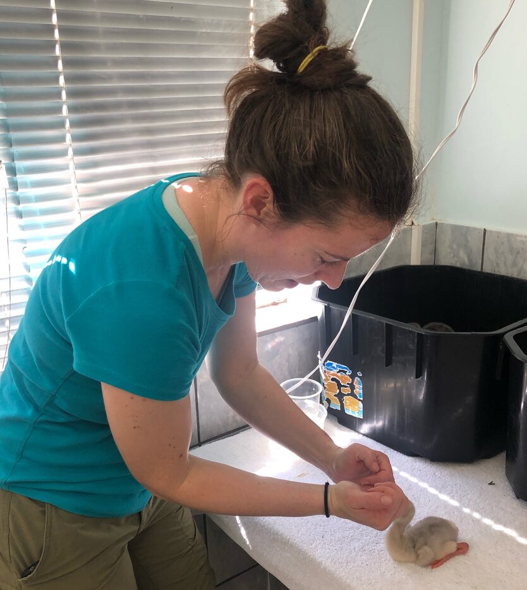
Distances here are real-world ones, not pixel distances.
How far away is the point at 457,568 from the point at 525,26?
1.07 m

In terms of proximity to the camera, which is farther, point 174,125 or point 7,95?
point 174,125

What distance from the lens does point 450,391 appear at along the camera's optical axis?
98 centimetres

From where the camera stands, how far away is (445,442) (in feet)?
3.35

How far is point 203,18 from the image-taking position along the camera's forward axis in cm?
106

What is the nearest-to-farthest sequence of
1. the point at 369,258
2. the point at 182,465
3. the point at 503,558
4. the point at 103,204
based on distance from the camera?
1. the point at 182,465
2. the point at 503,558
3. the point at 103,204
4. the point at 369,258

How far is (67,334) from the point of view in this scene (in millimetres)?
685

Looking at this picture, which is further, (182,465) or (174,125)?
(174,125)

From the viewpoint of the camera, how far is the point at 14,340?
0.81 meters

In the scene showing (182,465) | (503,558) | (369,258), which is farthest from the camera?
(369,258)

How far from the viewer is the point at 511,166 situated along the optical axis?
1290mm

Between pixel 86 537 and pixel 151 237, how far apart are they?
43 centimetres

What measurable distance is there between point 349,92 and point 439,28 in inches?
35.3

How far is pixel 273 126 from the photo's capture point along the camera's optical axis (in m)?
0.64

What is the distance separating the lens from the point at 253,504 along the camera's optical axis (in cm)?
73

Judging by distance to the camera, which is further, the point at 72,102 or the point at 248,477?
the point at 72,102

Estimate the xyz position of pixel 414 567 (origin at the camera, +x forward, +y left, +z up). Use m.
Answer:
(0.82, -0.21, -0.39)

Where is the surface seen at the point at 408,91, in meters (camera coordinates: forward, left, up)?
(1.36, -0.34, 0.48)

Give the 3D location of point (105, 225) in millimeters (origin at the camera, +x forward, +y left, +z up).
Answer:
(695, 192, 85)

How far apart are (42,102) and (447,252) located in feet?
3.27

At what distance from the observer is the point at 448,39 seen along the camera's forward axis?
1369 mm

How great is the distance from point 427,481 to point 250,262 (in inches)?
21.4

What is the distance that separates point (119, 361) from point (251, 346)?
372mm
